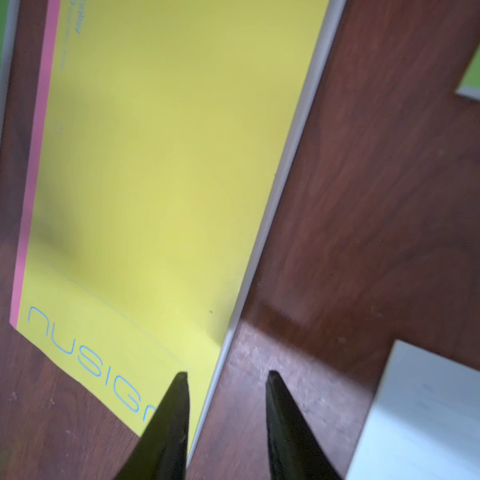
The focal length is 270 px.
1. What is the projected distance from the fingertips to the yellow notebook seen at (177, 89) along the approach direction, in cm?
Approx. 6.8 cm.
2. Would you need to slide right to line up with the yellow notebook? Reply YES or NO.
NO.
3. In the wrist cam, what up/down offset separates the end effector's pointing axis from the yellow notebook, in cm?
9.0 cm up.
